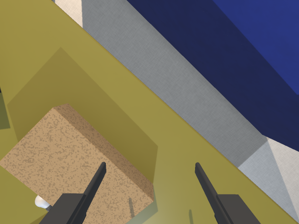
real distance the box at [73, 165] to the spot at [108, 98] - 111 millimetres
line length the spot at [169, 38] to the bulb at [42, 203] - 802 millimetres
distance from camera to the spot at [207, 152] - 260 millimetres
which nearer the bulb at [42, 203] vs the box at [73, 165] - the box
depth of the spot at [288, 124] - 571 millimetres
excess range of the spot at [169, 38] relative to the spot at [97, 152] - 565 millimetres
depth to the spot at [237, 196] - 97 millimetres
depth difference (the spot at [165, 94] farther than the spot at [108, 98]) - 663 millimetres
